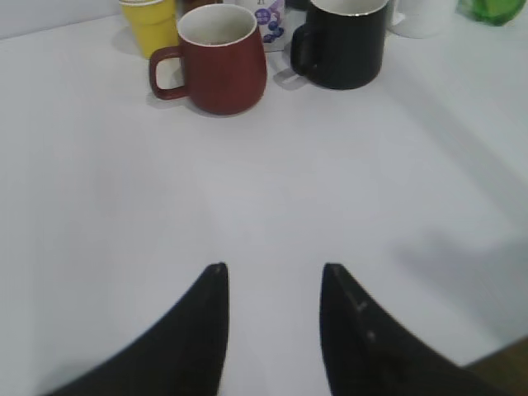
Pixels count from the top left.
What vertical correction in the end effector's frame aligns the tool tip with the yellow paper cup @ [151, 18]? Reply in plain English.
The gripper's vertical error to the yellow paper cup @ [151, 18], expressed in its own frame, is 8.5 cm up.
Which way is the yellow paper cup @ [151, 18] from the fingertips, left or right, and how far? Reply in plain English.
The off-center distance of the yellow paper cup @ [151, 18] from the gripper centerline is 13.0 cm to the left.
